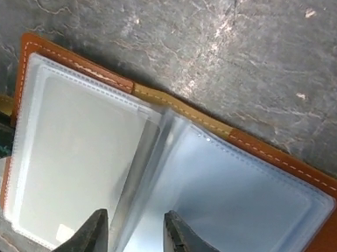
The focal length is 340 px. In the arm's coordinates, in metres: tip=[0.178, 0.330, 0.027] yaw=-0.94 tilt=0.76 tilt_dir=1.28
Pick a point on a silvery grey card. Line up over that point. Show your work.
Silvery grey card: at (71, 155)
Spot straight below the gripper: (149, 207)
Error right in the picture ≈ -0.038 m
Error up in the picture ≈ 0.023 m
Picture right, in the arm's axes = (cos(yaw), sin(yaw)) = (cos(-0.94), sin(-0.94)) = (0.590, -0.808)
Picture up, in the arm's axes = (-sin(yaw), cos(yaw)) = (0.808, 0.590)
Move = error right × picture right + error up × picture up = -0.038 × (0.590, -0.808) + 0.023 × (0.808, 0.590) = (-0.004, 0.044) m
Goal = tip + move = (0.178, 0.330) + (-0.004, 0.044) = (0.174, 0.374) m
Distance to move = √((-0.004)² + 0.044²) = 0.044 m
Lined up before the move (within 0.02 m)? 0.044 ≥ 0.02, so no
